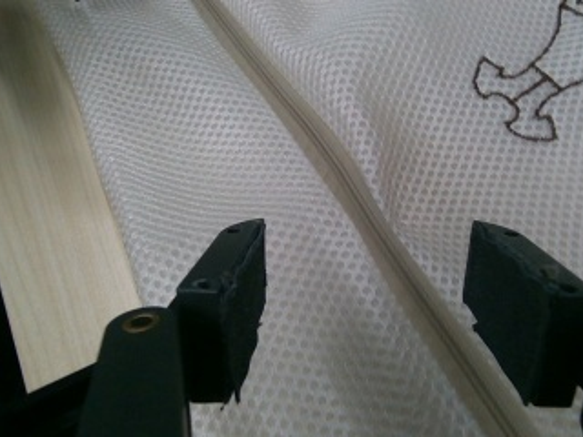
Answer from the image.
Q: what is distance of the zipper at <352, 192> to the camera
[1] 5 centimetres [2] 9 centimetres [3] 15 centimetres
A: [3]
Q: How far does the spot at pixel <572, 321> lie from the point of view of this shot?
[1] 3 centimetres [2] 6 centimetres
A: [2]
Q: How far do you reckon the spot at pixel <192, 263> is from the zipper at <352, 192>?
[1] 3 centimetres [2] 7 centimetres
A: [2]
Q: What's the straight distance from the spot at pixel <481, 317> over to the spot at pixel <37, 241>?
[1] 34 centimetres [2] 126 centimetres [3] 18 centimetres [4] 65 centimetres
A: [3]
